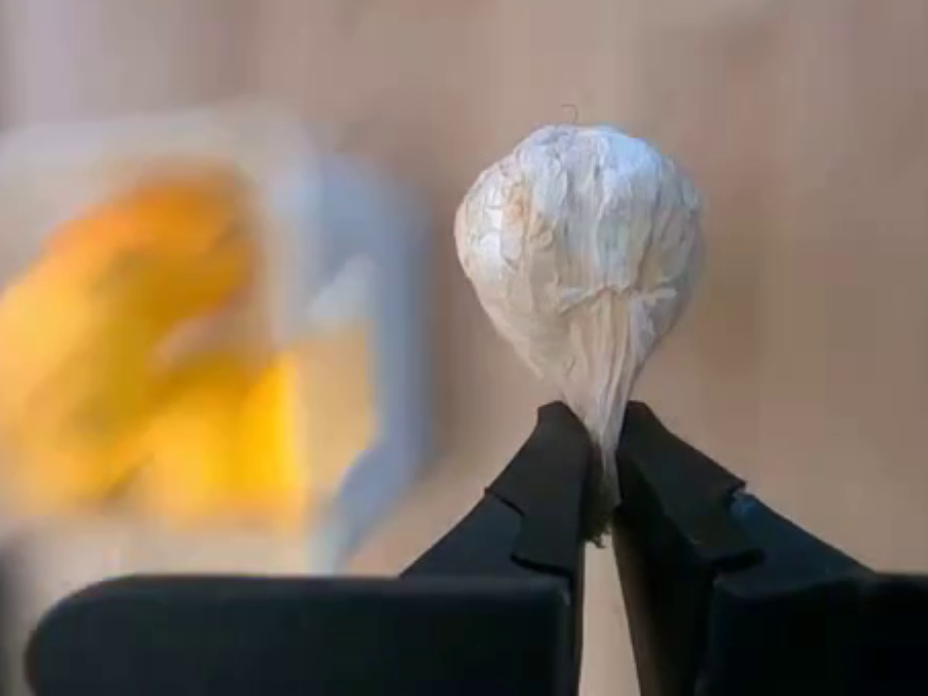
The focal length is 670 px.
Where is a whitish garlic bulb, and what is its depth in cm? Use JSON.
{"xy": [577, 233], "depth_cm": 9.9}
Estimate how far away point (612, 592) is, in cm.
23.4
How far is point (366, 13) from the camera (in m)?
0.24
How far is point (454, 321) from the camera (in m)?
0.24
